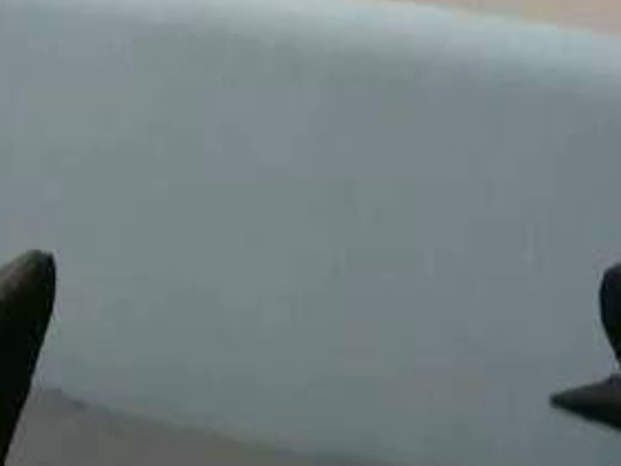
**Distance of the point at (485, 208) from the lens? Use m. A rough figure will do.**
0.75 m.

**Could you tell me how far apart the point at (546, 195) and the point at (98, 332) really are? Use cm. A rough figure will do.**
50 cm.

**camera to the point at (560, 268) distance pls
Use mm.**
749 mm.

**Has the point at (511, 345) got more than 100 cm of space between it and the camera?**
No.

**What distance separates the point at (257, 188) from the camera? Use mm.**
766 mm.

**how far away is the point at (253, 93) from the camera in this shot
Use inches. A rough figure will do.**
30 in.

